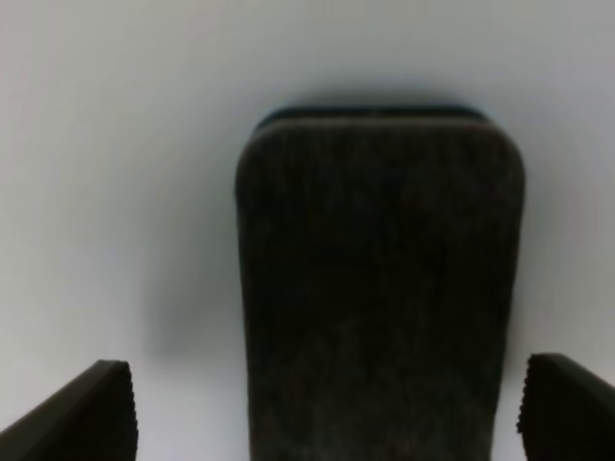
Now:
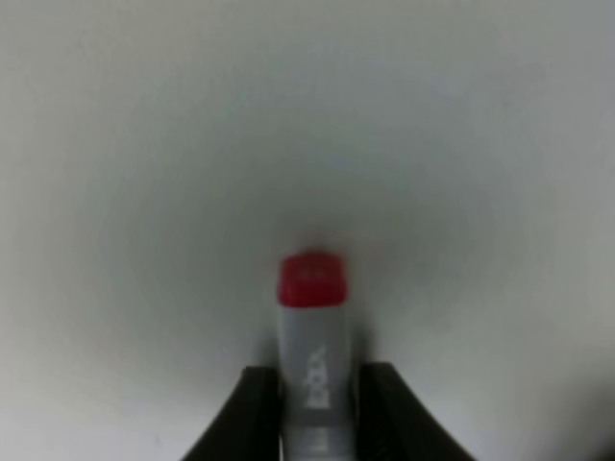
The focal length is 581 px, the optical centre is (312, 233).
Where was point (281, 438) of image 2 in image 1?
on the gripper
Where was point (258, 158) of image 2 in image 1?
out of view
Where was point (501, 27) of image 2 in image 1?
out of view
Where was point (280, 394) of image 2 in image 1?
on the gripper
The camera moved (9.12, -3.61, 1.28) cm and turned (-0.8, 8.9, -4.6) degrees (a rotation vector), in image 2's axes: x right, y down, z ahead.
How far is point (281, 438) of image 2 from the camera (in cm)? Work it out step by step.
In image 1: it moves with the camera, so can't triangulate
Estimated depth ≈ 8.8 cm
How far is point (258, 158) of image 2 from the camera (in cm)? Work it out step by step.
In image 1: out of view, so can't triangulate
Estimated depth ≈ 10.3 cm
